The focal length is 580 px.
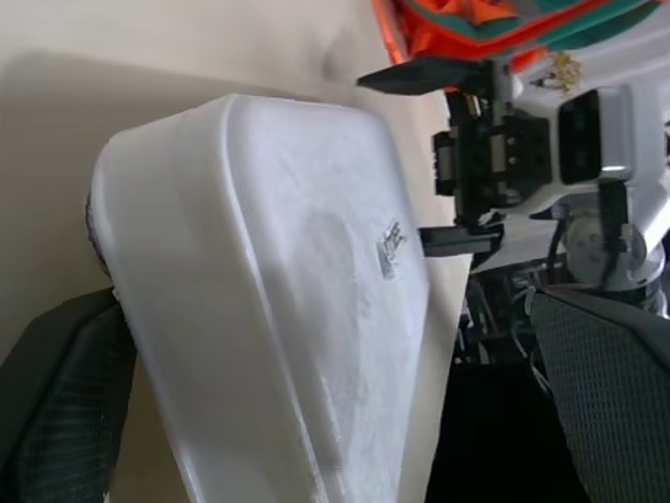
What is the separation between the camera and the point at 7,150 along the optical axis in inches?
3.64

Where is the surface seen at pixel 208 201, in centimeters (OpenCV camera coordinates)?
(-1.7, -0.7, 7.6)

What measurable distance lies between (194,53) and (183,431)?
11.7 centimetres

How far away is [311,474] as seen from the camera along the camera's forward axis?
7.8cm

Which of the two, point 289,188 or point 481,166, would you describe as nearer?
point 289,188

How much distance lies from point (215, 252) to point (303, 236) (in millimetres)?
16

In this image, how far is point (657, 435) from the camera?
0.070m

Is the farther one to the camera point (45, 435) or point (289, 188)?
point (289, 188)

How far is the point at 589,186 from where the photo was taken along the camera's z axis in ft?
0.950

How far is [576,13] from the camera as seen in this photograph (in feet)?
1.619

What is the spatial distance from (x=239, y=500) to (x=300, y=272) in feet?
0.116

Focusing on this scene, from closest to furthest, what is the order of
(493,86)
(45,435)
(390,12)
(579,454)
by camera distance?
(45,435) → (579,454) → (493,86) → (390,12)

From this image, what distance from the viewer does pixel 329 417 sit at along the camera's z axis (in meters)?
0.079

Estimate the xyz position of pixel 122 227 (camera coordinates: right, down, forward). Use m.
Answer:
(-0.030, -0.003, 0.078)

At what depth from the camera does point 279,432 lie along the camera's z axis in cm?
7.7

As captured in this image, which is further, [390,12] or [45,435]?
[390,12]

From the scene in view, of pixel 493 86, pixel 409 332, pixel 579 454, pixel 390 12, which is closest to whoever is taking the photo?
pixel 579 454

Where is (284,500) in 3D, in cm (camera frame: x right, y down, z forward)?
(-0.7, 3.6, 8.0)

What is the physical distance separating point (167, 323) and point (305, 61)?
206 millimetres

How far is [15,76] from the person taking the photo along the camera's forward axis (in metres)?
0.097

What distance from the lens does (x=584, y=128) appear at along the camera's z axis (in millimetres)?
266
